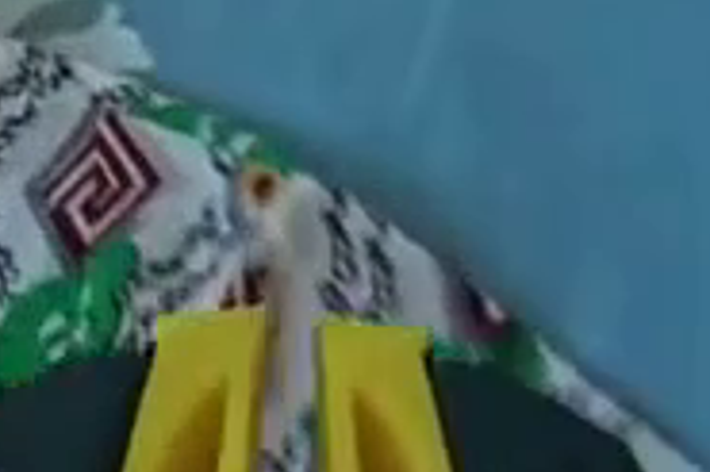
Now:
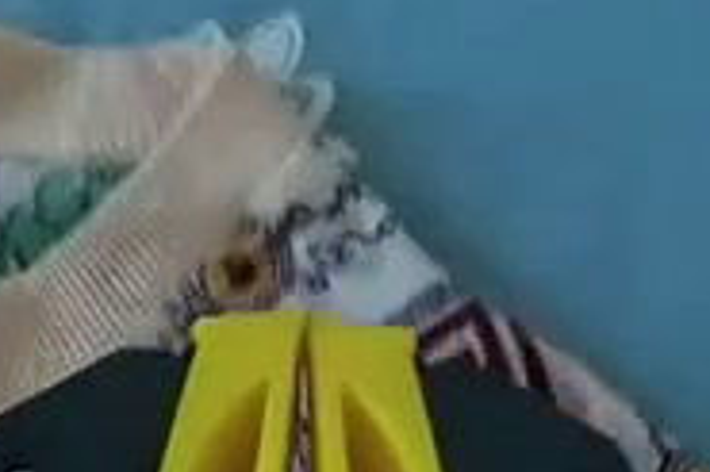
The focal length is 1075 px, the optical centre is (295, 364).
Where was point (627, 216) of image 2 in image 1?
out of view
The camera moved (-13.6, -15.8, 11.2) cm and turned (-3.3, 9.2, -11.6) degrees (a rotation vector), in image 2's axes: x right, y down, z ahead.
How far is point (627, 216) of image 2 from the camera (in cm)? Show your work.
In image 1: out of view, so can't triangulate
Estimated depth ≈ 29.7 cm
